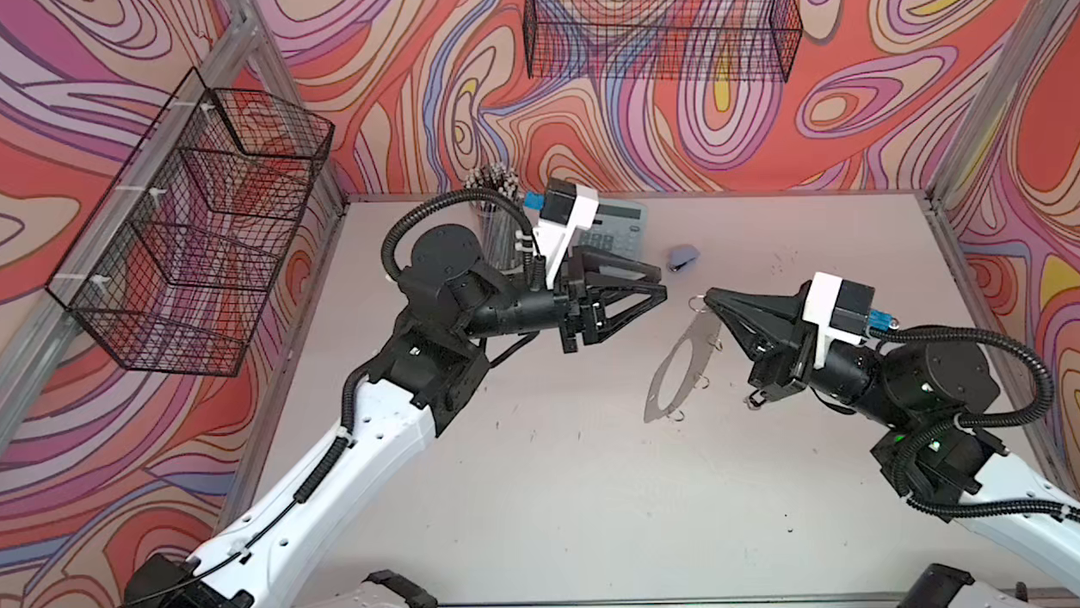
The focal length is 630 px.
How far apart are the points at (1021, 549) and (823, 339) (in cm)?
22.5
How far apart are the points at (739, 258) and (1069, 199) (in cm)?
49.9
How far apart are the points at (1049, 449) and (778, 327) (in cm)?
71.6
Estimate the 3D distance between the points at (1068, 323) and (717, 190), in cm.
62.6
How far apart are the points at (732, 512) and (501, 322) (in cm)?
47.9
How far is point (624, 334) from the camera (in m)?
0.584
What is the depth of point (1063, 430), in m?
0.962
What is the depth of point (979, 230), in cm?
116.7
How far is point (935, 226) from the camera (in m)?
1.237
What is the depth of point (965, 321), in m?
1.068
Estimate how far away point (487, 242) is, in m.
1.080
